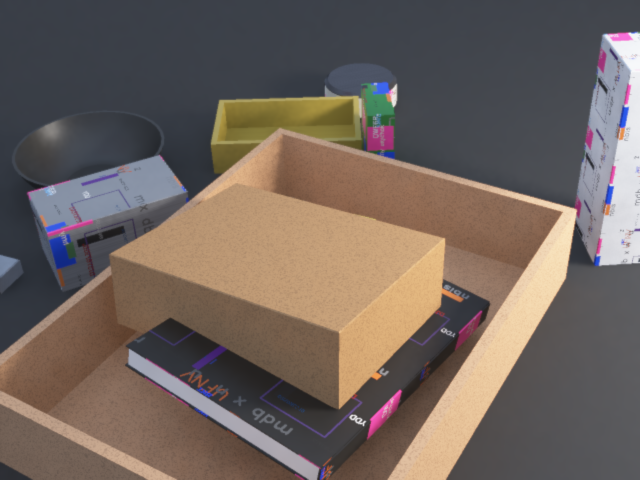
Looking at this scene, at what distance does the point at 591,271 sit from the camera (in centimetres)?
81.4

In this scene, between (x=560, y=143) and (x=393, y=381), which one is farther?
(x=560, y=143)

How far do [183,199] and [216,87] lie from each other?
34.4cm

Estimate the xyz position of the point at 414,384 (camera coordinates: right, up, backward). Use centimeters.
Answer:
(6.8, -10.3, -64.5)

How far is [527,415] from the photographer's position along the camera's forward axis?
0.679 metres

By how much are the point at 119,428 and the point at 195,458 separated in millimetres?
68

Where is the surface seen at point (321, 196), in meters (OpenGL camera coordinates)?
(0.002, 0.043, -0.900)

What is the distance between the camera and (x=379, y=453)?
2.136 ft

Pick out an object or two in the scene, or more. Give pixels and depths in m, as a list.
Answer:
- bowl (85, 146): 0.994 m

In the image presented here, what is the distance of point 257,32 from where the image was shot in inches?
49.70

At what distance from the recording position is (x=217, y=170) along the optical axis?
3.170 ft

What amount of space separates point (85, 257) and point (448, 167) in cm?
39.2

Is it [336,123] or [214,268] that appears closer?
[214,268]

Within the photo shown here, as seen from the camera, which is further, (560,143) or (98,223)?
(560,143)

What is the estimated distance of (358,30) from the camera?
1.256m

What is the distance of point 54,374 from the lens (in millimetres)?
688

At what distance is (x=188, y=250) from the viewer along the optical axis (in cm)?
66.9

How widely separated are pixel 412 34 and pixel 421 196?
0.474 meters
